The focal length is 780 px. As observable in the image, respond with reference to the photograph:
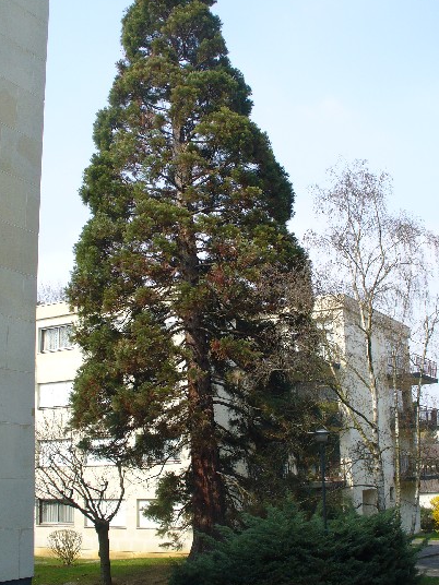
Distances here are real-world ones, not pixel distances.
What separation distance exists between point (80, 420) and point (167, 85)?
1017 cm

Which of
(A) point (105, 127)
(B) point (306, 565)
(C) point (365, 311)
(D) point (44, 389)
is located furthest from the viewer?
(D) point (44, 389)

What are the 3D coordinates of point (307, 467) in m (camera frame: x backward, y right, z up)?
(-20.42, 2.30, -4.58)

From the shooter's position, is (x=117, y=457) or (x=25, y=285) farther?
(x=117, y=457)

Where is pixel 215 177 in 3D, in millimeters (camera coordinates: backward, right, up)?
(-21632, -105, 3185)

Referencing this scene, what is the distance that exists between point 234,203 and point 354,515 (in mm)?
9067

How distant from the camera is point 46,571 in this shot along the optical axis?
26194mm

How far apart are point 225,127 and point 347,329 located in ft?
23.4

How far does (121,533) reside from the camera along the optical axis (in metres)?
30.8

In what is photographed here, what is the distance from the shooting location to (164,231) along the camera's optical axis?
21.0 metres

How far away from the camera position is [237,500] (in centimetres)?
2059

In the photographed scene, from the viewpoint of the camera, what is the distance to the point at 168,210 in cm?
2060

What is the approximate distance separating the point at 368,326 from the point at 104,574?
10432mm

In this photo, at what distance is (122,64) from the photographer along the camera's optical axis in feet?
80.6

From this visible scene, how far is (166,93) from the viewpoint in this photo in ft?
76.8

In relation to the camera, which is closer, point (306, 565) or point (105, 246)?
point (306, 565)

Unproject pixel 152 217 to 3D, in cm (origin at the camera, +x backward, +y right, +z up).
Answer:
(-2078, -178, 199)

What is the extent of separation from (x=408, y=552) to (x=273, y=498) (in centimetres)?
386

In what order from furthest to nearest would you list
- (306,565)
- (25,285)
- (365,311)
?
(365,311), (306,565), (25,285)

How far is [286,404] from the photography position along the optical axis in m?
20.1

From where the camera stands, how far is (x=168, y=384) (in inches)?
766

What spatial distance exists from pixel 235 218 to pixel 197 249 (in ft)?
4.47

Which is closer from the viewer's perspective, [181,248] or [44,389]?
[181,248]
